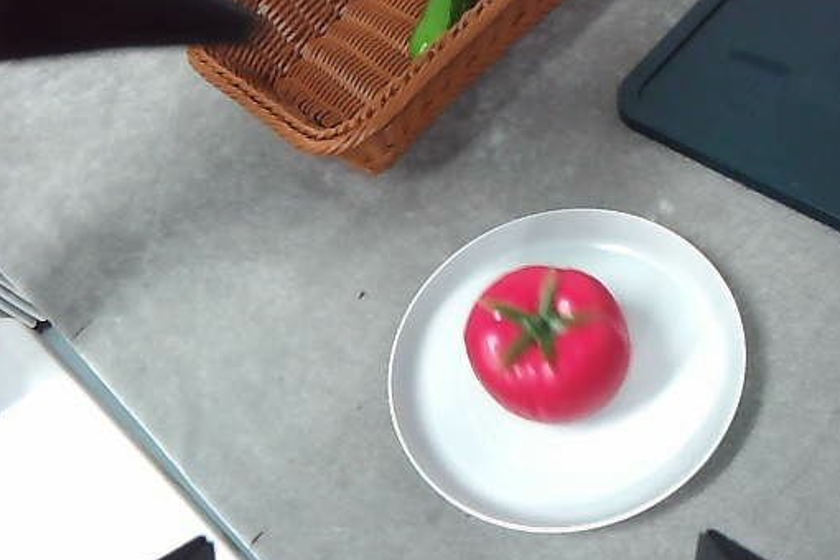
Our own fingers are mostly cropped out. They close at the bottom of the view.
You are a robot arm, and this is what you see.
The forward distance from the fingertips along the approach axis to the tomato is 22.7 centimeters.
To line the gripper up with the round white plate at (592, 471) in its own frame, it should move 6.8 centimeters to the right and 10.6 centimeters down.
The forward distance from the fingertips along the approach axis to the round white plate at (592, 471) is 22.5 centimeters.
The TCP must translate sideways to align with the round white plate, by 6.8 centimeters to the right.
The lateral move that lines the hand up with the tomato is 4.3 centimeters to the right.
